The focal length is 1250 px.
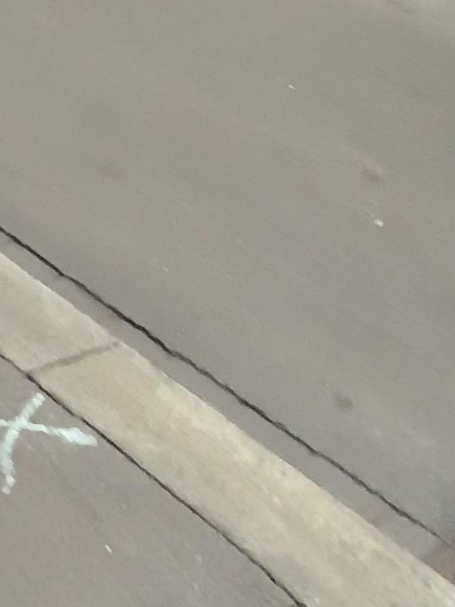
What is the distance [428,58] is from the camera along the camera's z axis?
455cm

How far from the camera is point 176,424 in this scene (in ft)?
7.77

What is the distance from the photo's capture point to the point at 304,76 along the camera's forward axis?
4.29 metres

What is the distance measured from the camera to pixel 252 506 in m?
2.16

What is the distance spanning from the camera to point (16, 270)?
2.88 metres

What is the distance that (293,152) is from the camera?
146 inches

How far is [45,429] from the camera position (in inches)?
90.1

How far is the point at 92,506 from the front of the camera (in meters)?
2.12
